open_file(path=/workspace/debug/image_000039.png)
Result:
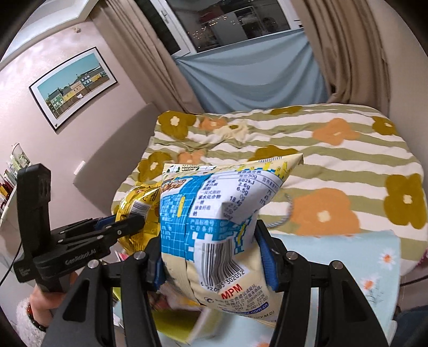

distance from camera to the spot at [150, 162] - 111.9 centimeters
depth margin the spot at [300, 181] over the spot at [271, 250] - 52.7 centimeters
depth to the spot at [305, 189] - 57.7 centimeters
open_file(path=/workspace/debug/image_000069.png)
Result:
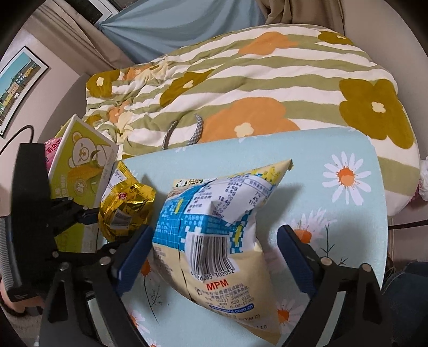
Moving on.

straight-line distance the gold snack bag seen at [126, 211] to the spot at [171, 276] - 9.9 centimeters
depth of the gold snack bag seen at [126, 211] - 15.3 centimeters
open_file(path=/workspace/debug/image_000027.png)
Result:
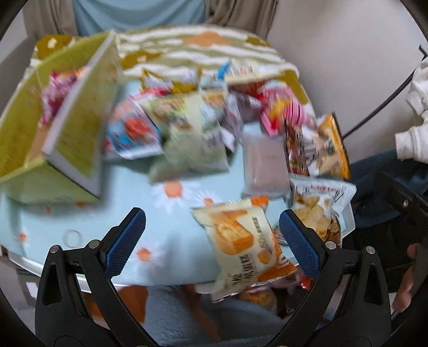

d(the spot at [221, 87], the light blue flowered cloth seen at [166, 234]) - 23.0 centimeters
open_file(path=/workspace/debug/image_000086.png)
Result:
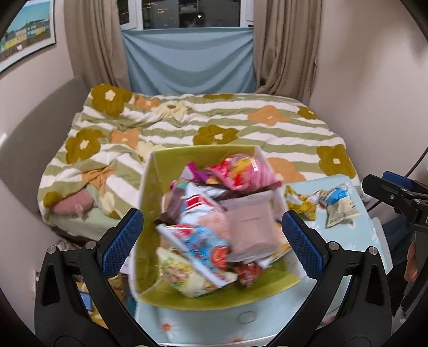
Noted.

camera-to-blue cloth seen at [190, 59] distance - 122.8 centimeters
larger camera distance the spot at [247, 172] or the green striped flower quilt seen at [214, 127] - The green striped flower quilt seen at [214, 127]
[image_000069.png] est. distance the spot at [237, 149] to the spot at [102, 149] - 23.7 centimeters
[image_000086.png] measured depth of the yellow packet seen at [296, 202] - 33.6 centimeters
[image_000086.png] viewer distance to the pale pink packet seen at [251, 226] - 20.1 centimeters
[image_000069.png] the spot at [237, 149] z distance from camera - 17.6 centimeters
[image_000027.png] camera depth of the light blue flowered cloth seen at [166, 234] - 19.4 centimeters
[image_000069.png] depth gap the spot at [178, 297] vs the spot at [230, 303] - 7.2 centimeters
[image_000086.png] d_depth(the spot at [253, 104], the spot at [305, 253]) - 100.3 centimeters
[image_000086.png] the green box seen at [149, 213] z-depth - 29.7 centimeters
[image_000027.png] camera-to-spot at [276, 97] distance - 25.5 centimeters
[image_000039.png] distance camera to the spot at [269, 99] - 126.9 centimeters
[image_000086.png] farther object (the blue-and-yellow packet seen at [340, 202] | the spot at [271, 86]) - The spot at [271, 86]
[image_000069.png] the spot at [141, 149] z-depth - 53.7 centimeters
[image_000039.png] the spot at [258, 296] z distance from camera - 7.4 centimeters
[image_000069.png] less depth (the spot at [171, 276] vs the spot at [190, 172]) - The spot at [171, 276]
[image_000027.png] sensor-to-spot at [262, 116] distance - 27.3 centimeters
